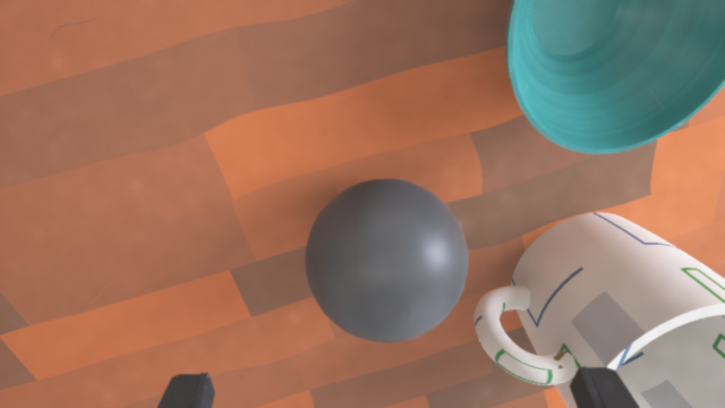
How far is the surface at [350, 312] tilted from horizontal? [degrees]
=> 36
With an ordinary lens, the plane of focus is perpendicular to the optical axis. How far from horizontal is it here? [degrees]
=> 31
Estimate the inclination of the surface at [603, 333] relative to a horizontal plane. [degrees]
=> 89
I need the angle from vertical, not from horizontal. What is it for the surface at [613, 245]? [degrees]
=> 5
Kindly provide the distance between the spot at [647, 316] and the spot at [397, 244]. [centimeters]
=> 8.8
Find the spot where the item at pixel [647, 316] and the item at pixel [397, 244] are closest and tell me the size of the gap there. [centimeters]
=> 2.1
